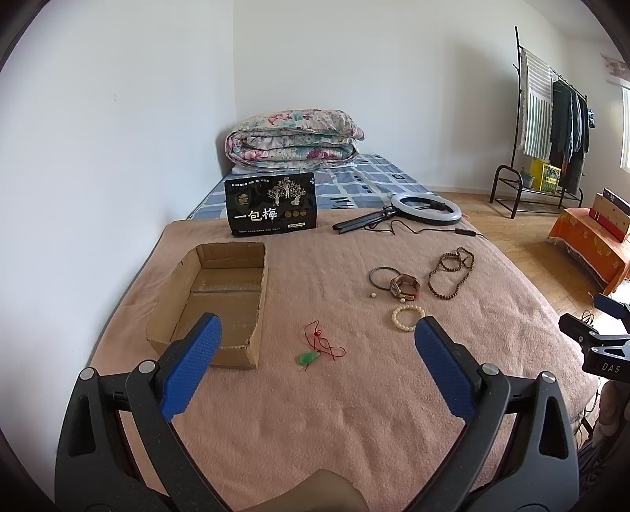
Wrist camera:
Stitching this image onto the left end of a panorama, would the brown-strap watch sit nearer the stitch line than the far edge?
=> Yes
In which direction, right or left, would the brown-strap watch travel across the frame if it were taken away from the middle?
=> Right
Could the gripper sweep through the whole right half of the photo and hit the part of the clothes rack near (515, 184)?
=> Yes
